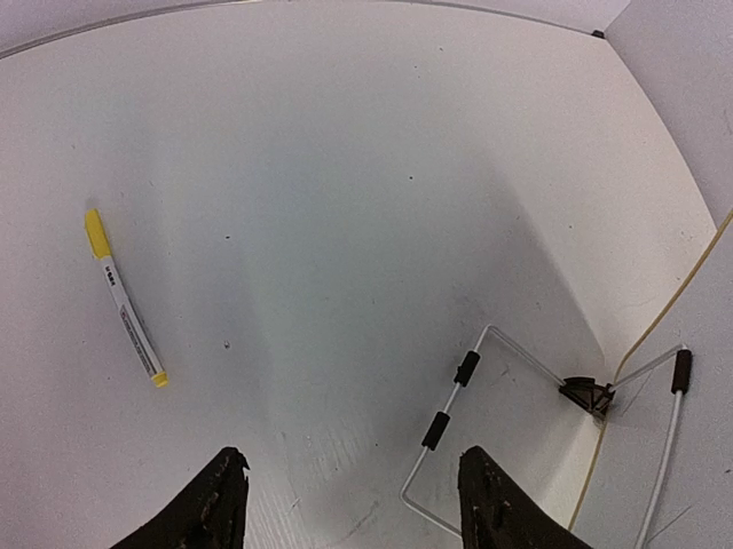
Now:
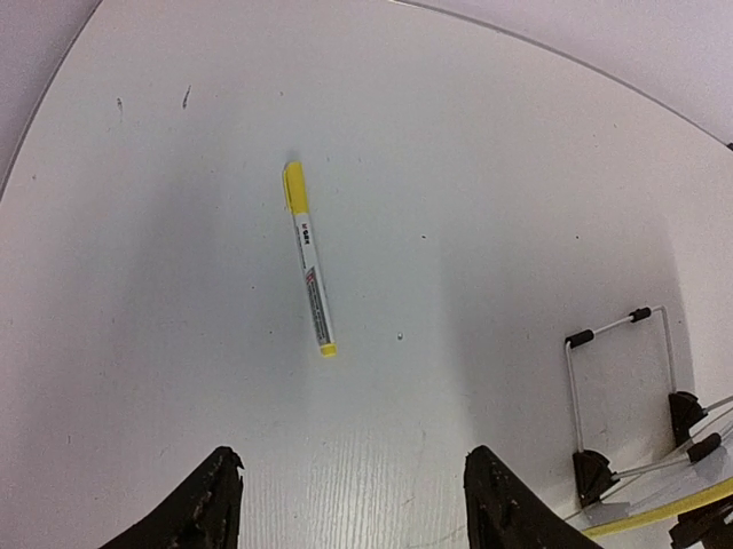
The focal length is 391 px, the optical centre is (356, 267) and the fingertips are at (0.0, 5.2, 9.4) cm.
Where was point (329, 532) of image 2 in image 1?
out of view
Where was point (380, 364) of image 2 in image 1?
[214, 378]
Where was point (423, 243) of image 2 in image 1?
[228, 243]
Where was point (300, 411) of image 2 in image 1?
[155, 444]
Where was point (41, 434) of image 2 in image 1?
out of view
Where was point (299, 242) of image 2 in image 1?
[108, 285]
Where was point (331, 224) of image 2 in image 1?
[136, 257]
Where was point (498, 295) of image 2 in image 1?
[325, 270]
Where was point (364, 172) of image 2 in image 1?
[158, 194]
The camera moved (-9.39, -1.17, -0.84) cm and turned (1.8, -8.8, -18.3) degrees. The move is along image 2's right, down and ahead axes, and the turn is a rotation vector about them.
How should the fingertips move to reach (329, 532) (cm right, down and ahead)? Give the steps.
In image 1: out of view, so can't triangulate
Depth ≈ 22.3 cm
Right of the camera ≈ -1.8 cm
Down from the camera ≈ 18.0 cm
Offset = (right, down, depth) − fingertips = (-1.8, 18.0, 22.3) − (0.0, 5.2, 9.4) = (-1.8, 12.8, 12.9) cm
Would closing now pinch that exact spot? no
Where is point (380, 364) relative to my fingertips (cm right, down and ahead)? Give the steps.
In image 1: (214, 378)
Lens distortion: too large to triangulate
Depth ≈ 26.4 cm
Right of the camera ≈ 1.7 cm
Down from the camera ≈ 6.7 cm
Offset = (right, down, depth) − fingertips = (1.7, 6.7, 26.4) − (0.0, 5.2, 9.4) = (1.7, 1.5, 17.0) cm
Would closing now pinch that exact spot? no
